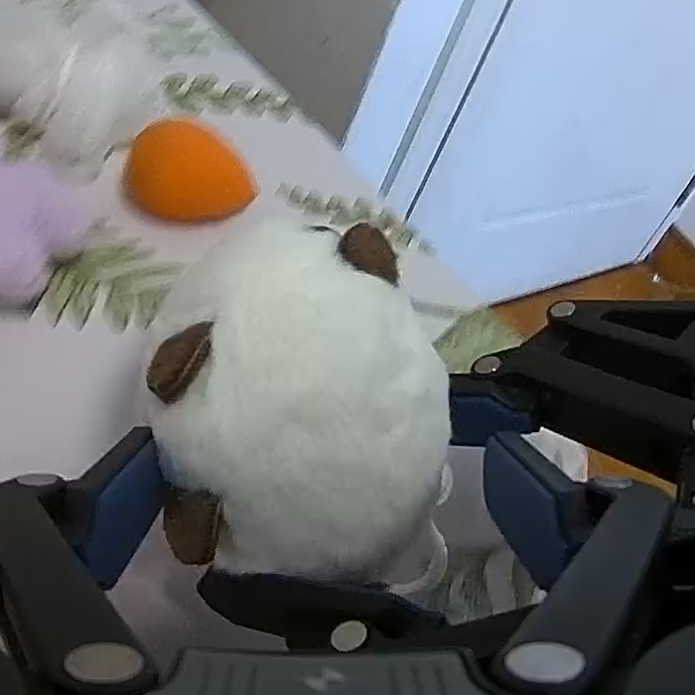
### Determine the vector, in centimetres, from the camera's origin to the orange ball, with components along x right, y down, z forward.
(-5.2, -3.7, 28.6)

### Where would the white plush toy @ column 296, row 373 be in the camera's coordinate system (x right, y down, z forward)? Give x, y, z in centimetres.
(-0.4, 2.0, 14.5)

